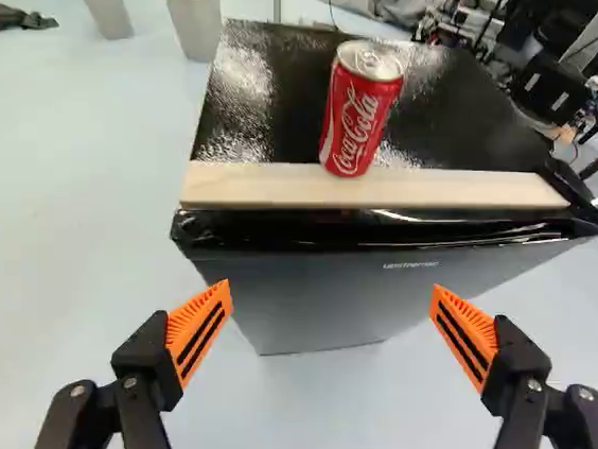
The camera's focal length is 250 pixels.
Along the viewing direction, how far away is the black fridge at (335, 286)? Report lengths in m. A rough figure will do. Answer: Depth: 0.34 metres.
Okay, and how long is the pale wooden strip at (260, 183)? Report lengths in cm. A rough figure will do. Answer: About 42 centimetres, I think.
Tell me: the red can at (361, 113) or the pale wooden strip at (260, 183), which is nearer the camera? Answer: The closer one is the red can.
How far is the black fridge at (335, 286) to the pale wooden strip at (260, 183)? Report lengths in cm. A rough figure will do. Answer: Just about 17 centimetres.
